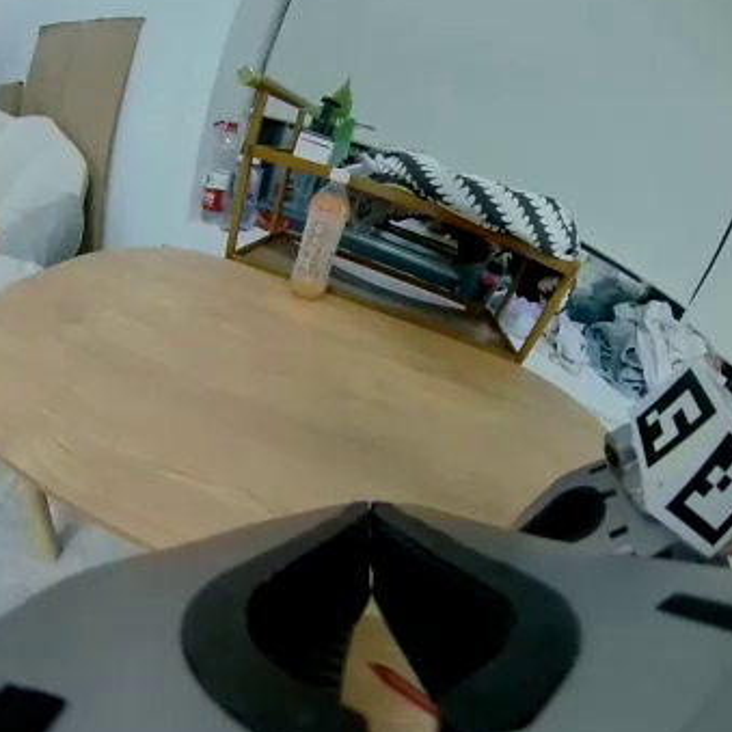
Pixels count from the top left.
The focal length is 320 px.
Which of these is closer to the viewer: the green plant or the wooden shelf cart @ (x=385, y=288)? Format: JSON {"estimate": "green plant"}
